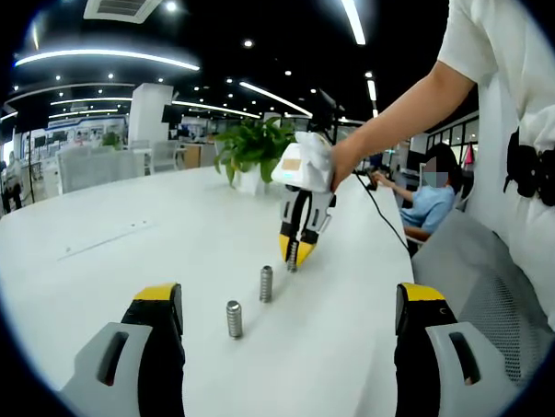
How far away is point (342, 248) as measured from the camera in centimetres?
42.4

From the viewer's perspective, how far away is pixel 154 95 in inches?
159.17

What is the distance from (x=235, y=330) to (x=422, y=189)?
128.2 centimetres

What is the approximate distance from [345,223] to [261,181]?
0.351 metres

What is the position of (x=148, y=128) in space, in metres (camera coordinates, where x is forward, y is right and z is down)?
(4.225, -3.615, -2.188)

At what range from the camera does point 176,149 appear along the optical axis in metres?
2.802

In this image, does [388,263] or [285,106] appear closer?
[388,263]

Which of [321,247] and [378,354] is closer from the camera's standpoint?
[378,354]

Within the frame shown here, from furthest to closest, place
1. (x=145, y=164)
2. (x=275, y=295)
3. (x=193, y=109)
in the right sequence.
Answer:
1. (x=193, y=109)
2. (x=145, y=164)
3. (x=275, y=295)

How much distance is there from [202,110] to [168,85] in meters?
1.502

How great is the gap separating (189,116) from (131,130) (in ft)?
6.449

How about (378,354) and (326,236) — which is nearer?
(378,354)

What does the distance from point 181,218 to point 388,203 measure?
0.902 m

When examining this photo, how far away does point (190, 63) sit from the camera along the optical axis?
3.240 m

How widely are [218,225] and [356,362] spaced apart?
16.34 inches

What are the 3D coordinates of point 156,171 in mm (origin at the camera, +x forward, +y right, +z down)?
(2587, -1906, -561)

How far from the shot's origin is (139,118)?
3.907 meters

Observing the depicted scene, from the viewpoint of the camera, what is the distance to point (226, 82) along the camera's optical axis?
4673 millimetres

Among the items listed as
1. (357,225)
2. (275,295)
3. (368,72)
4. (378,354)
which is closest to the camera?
(378,354)

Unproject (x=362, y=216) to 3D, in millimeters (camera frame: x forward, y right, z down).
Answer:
(640, 297, 30)

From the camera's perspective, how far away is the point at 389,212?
723 millimetres

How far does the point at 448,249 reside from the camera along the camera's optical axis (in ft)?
0.867

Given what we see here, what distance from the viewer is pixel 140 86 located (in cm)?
363.7
